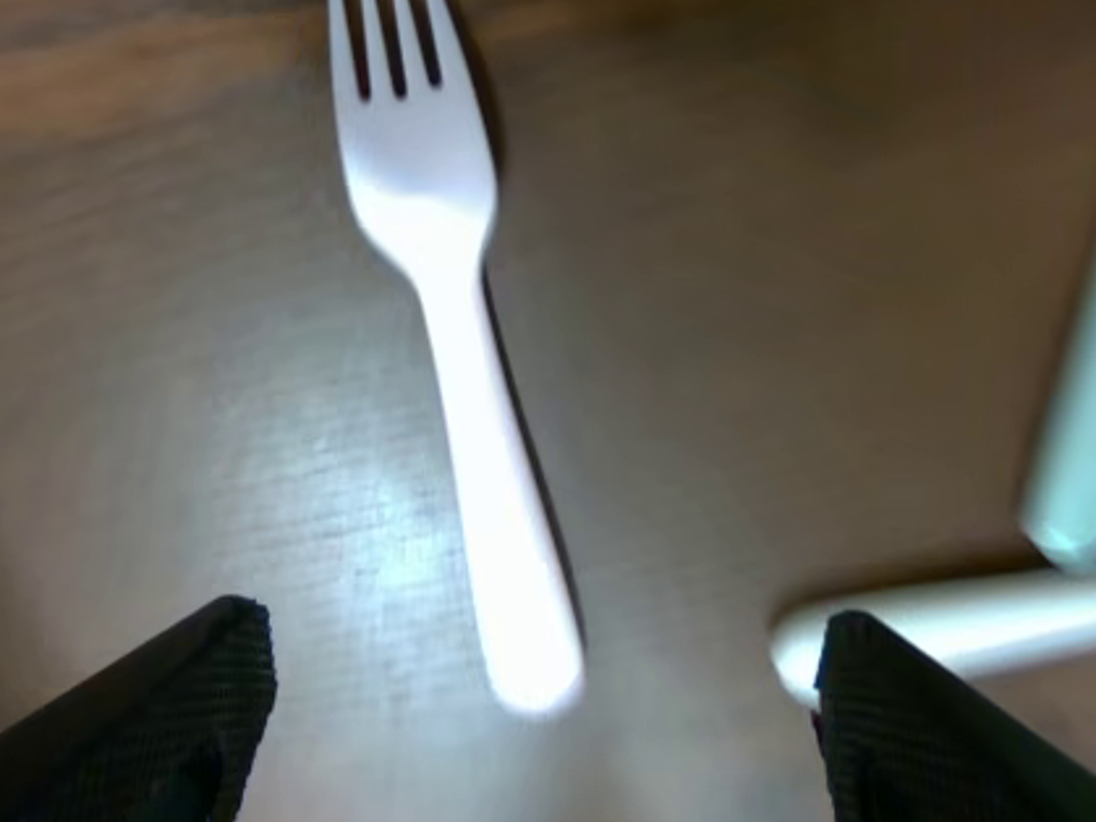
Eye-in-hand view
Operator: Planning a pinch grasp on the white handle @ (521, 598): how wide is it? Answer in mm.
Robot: 17 mm
